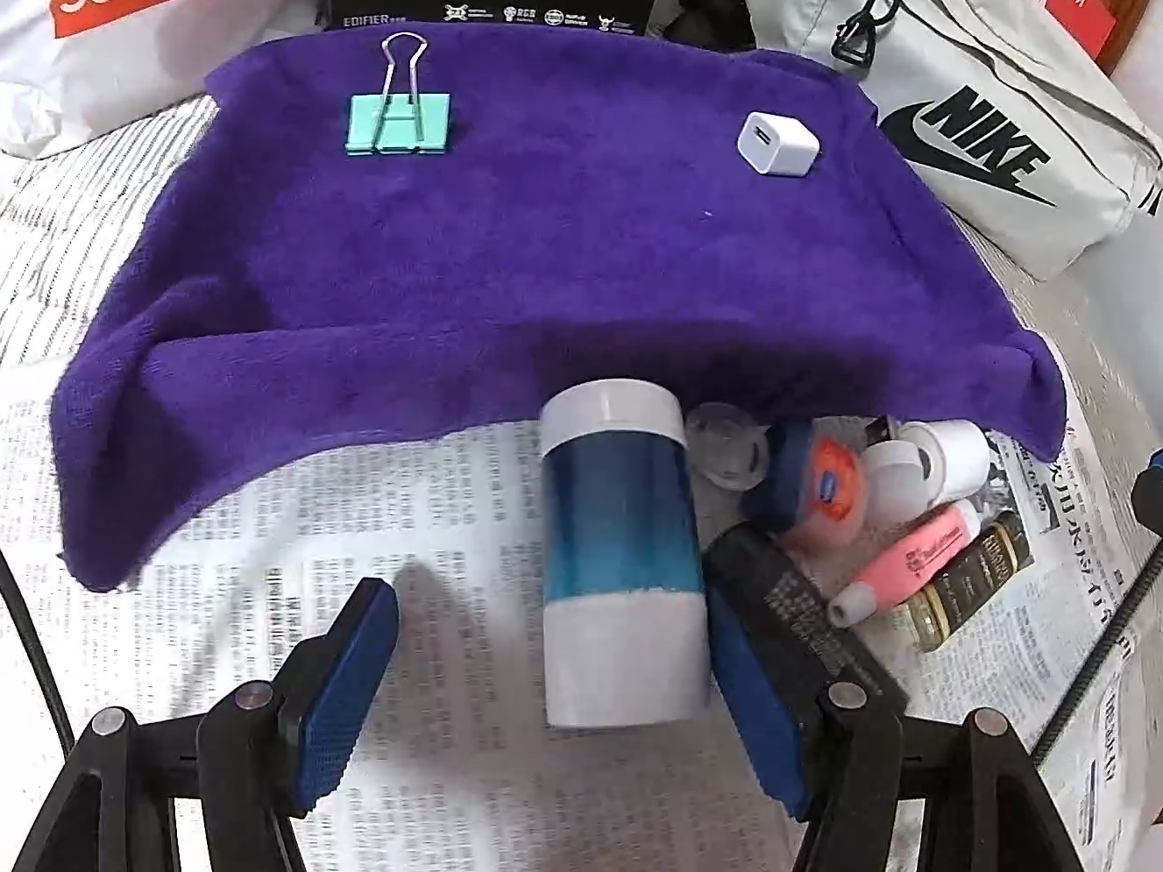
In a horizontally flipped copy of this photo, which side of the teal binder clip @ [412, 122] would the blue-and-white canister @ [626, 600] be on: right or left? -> Left.
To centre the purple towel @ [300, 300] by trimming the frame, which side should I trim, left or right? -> Right.
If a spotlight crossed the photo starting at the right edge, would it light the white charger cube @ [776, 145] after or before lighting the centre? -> Before.
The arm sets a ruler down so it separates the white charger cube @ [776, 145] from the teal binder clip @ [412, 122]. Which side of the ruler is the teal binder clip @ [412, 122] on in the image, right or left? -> Left.
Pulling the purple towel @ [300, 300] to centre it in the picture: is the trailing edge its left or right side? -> Left.
